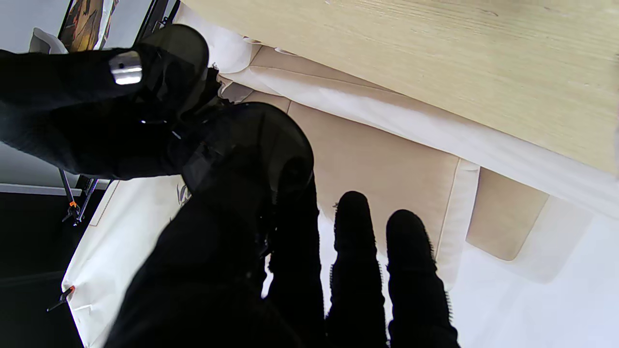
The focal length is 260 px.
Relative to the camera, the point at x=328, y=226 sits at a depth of 52.1 centimeters.
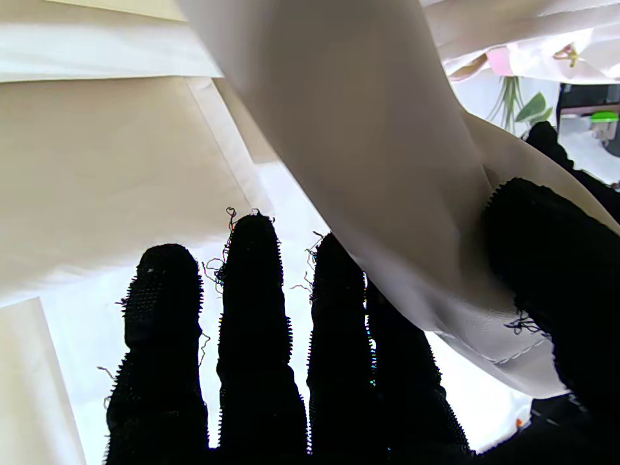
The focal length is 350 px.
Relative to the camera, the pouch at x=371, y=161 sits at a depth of 8.4 centimeters.
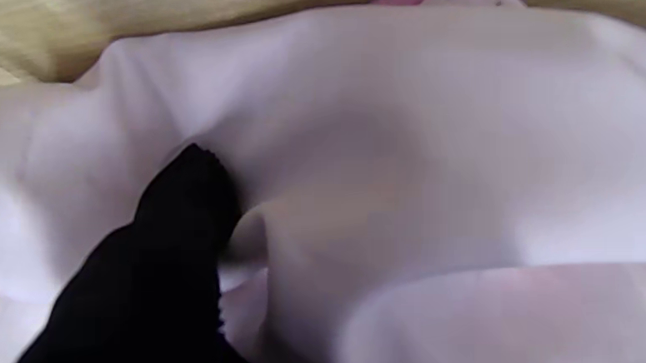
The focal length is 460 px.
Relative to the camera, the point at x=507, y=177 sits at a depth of 10.0 centimeters.
